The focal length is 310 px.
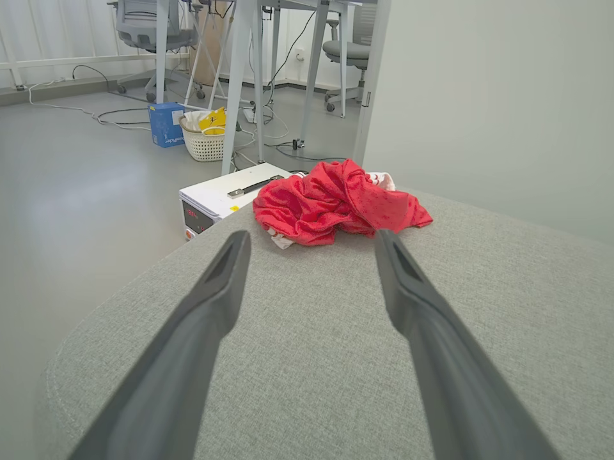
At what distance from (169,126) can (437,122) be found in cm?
129.8

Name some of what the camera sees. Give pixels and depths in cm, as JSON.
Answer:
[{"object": "blue carton", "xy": [164, 124], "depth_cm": 147.7}, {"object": "white basket", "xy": [203, 145], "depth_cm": 139.6}]

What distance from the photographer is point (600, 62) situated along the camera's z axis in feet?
1.618

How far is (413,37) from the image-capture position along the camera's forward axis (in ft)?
2.034

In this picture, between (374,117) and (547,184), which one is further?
(374,117)

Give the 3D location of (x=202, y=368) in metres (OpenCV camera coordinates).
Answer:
(-0.023, 0.031, 0.070)

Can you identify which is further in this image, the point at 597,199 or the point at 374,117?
the point at 374,117

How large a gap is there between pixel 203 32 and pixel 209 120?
123.1 cm

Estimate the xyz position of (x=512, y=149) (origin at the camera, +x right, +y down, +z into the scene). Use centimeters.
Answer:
(41.2, -16.3, 62.0)

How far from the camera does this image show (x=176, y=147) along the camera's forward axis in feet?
5.195

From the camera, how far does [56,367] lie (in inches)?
9.88

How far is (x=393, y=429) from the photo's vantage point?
20.9 cm

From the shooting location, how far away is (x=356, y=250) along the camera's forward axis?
1.160 feet

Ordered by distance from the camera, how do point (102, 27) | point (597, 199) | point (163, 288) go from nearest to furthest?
point (163, 288) < point (597, 199) < point (102, 27)

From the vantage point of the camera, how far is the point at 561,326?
0.275 m

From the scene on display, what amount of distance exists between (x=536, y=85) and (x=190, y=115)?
1399 millimetres

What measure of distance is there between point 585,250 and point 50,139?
7.021 ft

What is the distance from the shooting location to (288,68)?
304.0 cm
